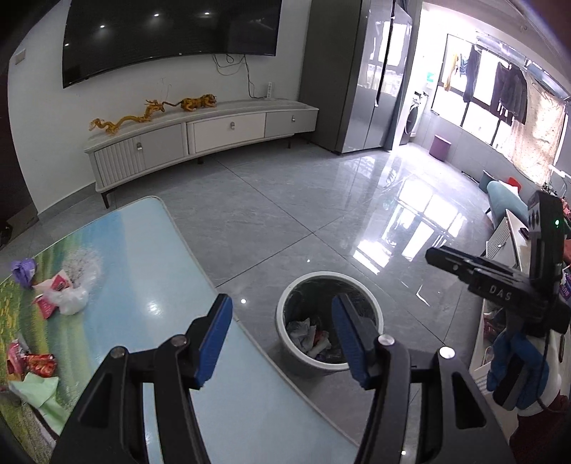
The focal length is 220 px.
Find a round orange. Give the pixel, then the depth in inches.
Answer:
not in this picture
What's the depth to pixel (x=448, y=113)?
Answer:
93.7 inches
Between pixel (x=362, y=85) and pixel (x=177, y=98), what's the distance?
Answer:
56.2 inches
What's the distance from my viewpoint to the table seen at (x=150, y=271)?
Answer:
10.0 inches
